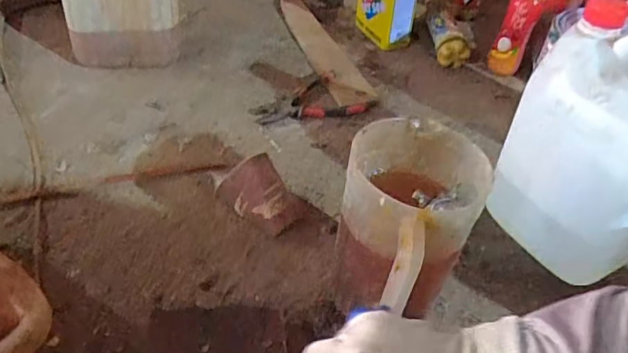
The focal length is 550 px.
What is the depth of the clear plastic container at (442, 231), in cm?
56.6
